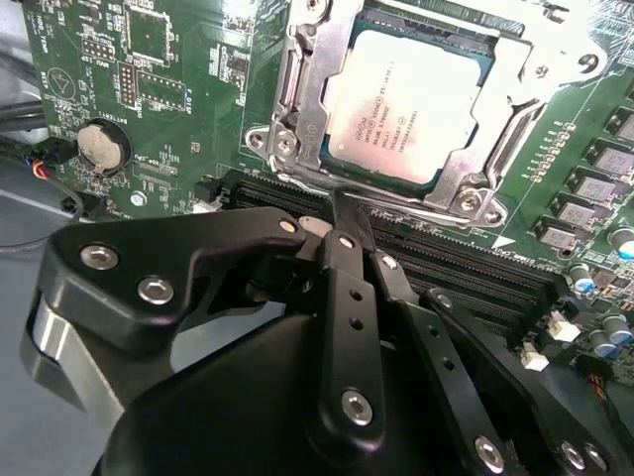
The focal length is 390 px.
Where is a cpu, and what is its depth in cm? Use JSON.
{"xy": [406, 104], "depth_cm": 12.6}
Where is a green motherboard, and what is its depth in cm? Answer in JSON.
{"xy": [179, 110], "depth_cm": 15.5}
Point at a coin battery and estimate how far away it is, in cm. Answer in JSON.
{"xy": [104, 146], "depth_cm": 16.5}
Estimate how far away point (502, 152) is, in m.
0.130
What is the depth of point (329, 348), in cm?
7.5
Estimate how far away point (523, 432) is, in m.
0.089
